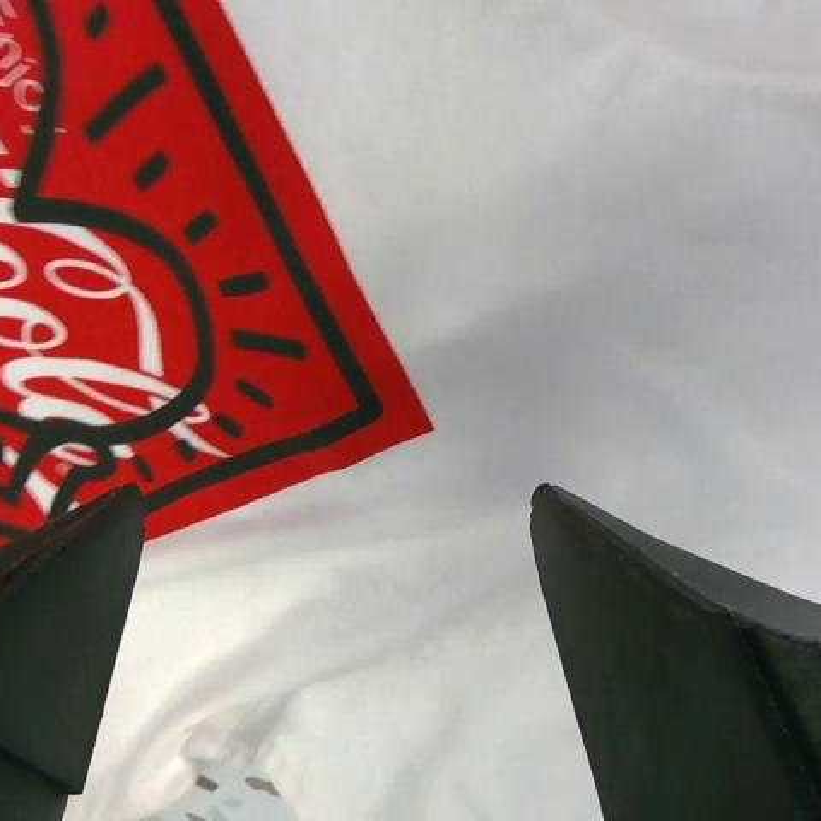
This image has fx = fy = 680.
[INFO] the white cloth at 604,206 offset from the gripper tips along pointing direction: 3.0 inches
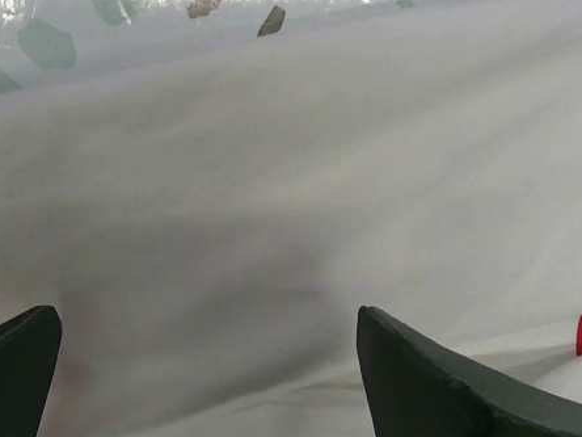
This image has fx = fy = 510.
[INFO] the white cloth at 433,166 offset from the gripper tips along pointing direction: 1.7 inches
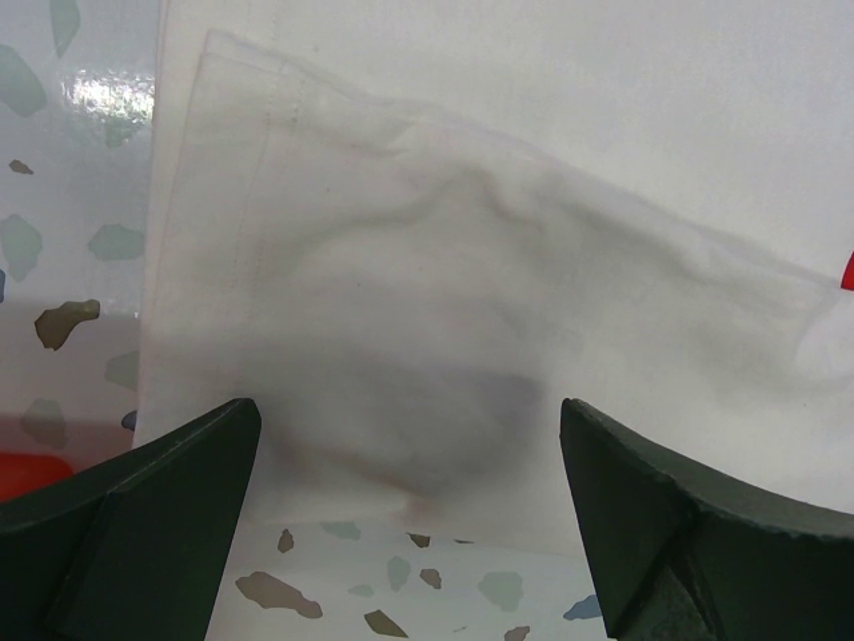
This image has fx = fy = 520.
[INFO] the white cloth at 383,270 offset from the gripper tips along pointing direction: 1.3 inches
